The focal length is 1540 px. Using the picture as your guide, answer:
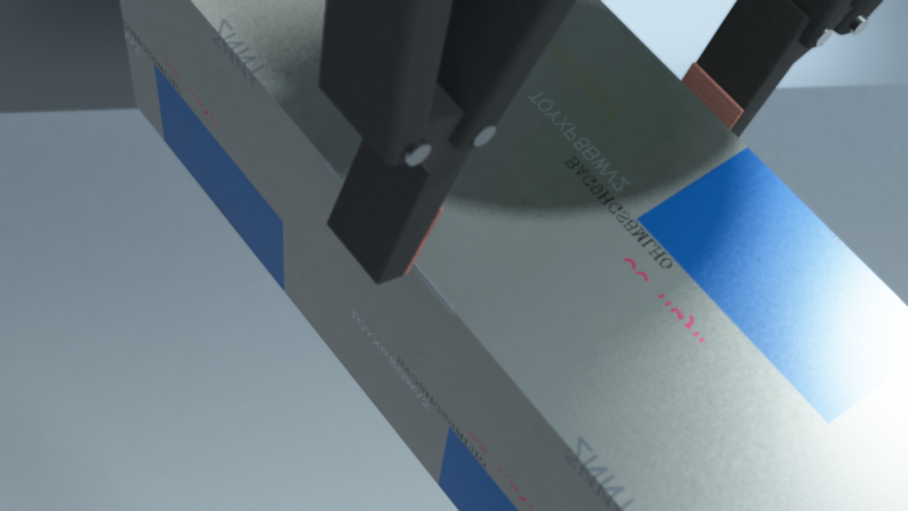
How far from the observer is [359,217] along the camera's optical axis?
0.898ft

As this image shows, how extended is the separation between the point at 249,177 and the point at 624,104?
85 mm

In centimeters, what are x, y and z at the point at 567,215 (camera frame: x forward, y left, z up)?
(28.7, -2.1, 0.7)

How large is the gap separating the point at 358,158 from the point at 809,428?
9.2 cm

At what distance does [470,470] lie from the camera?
312 millimetres

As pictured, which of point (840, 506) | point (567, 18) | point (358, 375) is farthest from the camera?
point (358, 375)

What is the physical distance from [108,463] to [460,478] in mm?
643

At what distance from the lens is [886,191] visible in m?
2.143

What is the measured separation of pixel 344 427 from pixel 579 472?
738mm

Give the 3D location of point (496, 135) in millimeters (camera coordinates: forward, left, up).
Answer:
(295, -8, 23)

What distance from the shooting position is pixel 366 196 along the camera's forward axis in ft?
0.887

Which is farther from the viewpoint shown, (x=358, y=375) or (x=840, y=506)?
(x=358, y=375)

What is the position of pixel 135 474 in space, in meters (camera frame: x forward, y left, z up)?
(0.901, 0.187, -0.128)

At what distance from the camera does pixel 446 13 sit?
21.6 cm

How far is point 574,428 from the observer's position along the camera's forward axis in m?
0.265

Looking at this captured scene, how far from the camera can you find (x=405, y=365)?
12.30 inches

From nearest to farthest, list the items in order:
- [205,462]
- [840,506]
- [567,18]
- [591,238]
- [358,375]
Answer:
[840,506] < [591,238] < [567,18] < [358,375] < [205,462]

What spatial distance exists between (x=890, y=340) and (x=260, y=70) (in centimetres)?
12.9

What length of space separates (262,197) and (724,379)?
11.4 cm

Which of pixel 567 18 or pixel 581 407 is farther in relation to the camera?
pixel 567 18

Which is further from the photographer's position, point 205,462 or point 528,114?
point 205,462

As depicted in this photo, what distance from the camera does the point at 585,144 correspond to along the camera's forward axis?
296 millimetres

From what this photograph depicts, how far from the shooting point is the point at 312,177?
30.1 centimetres
